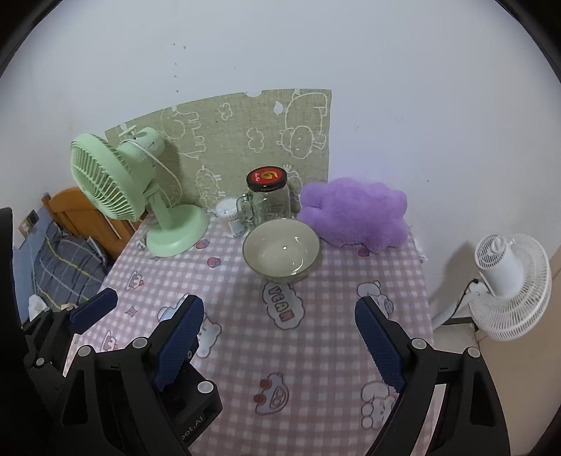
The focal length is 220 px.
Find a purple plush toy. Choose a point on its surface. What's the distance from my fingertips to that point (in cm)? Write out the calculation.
Where the fingertips would meet: at (280, 300), depth ≈ 12.9 cm
Purple plush toy: at (345, 211), depth ≈ 38.3 cm
Forward = object depth − fingertip depth = 38.3 − 12.9 = 25.4 cm
Right of the fingertips ≈ 12.3 cm
Down from the fingertips ≈ -9.0 cm
Straight-line distance = √(forward² + right² + down²) = √(25.4² + 12.3² + (-9.0)²) = 29.6 cm
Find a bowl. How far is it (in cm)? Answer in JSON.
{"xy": [281, 249], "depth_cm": 39.4}
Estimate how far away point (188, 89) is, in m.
0.330
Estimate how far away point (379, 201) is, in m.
0.369
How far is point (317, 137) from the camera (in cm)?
37.8
